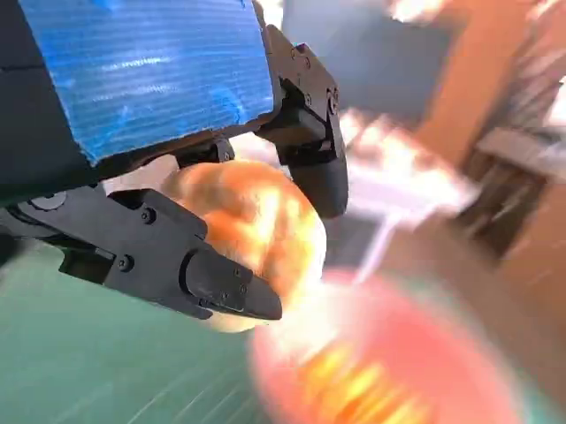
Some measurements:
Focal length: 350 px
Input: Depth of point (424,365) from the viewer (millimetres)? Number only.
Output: 314
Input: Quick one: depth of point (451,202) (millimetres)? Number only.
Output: 1180
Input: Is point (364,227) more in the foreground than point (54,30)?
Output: no
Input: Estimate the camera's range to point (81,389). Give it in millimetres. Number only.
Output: 274
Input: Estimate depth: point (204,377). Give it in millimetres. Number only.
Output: 316
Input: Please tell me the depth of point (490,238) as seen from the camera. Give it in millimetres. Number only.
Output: 2475
